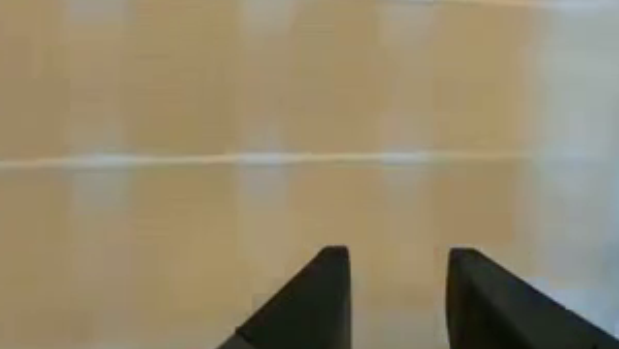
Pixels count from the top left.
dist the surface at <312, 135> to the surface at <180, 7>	1.4 in
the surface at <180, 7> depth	4.9 in
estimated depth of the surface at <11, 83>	4.7 in
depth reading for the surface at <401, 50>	5.5 in
